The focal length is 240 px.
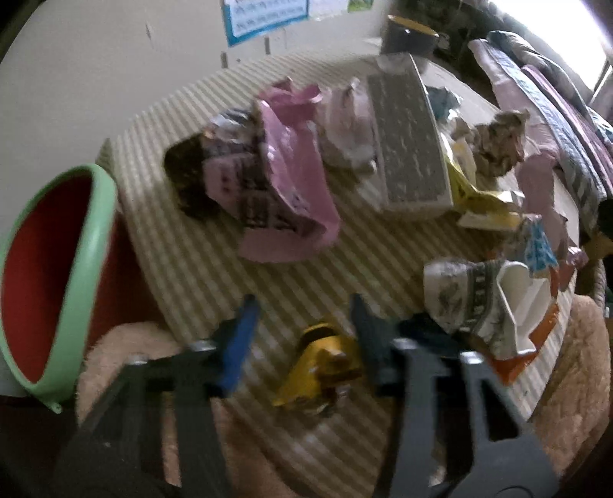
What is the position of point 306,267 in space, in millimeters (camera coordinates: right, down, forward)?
(1, 16, 147)

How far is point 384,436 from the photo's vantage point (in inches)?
4.10

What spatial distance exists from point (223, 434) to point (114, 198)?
184mm

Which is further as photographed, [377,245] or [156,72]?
[156,72]

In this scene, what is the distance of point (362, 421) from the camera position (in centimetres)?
10.9

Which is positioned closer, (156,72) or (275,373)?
(275,373)

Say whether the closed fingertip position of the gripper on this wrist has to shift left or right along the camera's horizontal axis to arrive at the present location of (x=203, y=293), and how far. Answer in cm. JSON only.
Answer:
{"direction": "left", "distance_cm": 6.3}

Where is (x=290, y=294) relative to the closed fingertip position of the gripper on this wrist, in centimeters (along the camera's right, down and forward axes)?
(-0.8, -0.3, 0.9)

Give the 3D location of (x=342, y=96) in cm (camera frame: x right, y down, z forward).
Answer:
(3.2, -12.6, 17.4)

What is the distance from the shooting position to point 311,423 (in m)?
0.108

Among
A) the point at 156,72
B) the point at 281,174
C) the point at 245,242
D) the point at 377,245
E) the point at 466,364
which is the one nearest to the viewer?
the point at 466,364

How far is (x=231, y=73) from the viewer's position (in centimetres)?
23.3

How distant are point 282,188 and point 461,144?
16.3cm

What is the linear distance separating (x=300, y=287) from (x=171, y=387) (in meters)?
0.095

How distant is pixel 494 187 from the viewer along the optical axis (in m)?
0.193

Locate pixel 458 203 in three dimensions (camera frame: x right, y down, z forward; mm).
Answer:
(111, -28, 144)

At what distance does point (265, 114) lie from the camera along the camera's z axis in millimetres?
120

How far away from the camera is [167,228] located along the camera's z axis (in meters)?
0.149

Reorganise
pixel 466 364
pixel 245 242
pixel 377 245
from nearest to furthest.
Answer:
pixel 466 364
pixel 245 242
pixel 377 245

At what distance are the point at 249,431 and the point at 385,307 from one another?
0.379 feet

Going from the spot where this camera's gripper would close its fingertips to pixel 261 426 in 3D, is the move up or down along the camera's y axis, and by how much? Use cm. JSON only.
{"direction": "down", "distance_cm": 7.3}

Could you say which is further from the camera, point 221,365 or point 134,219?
point 134,219

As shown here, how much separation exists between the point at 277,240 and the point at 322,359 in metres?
0.066

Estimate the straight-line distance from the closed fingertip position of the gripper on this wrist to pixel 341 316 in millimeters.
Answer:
25

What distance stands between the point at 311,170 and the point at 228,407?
14.8cm

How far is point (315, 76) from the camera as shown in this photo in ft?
0.776

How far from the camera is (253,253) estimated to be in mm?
131
